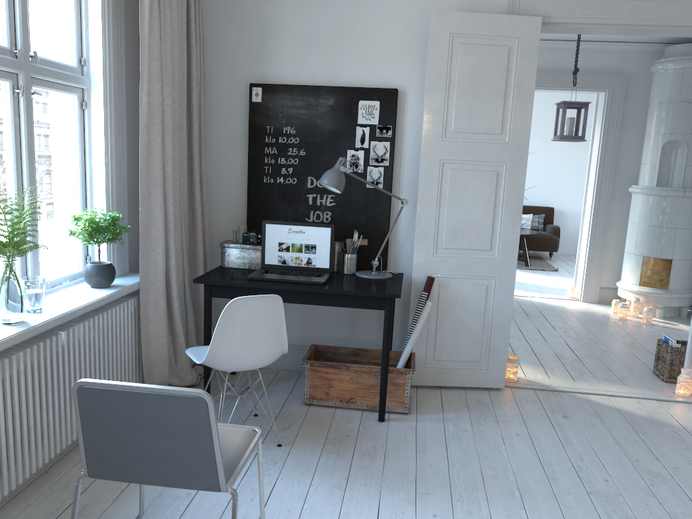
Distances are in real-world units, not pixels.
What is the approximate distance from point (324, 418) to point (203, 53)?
2.38m

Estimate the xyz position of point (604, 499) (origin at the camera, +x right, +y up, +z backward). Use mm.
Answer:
(1172, -1039, -2716)

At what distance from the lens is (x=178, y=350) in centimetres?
356

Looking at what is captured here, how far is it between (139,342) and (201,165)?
1202 millimetres

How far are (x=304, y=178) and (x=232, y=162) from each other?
51 cm

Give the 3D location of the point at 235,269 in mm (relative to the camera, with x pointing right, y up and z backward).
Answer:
(-683, 7, -3706)

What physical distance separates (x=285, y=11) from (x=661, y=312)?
4825 mm

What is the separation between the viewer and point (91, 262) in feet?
10.1

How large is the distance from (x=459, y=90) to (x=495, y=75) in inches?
9.3

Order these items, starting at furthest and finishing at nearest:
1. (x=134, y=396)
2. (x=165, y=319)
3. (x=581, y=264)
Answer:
1. (x=581, y=264)
2. (x=165, y=319)
3. (x=134, y=396)

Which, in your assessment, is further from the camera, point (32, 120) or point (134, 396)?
point (32, 120)

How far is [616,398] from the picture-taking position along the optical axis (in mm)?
3952

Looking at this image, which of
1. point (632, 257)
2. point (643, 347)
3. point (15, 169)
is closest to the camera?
point (15, 169)

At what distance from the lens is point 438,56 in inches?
141

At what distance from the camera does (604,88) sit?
641cm

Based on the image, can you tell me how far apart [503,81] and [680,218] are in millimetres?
3439

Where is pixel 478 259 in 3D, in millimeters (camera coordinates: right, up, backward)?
(839, 72, -3804)

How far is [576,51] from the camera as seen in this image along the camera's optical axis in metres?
4.96

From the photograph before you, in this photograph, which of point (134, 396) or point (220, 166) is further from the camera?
point (220, 166)

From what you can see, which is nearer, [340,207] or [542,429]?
[542,429]

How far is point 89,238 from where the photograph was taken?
9.75 feet

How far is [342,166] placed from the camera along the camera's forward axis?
3.43 metres

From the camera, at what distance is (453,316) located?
12.7 feet
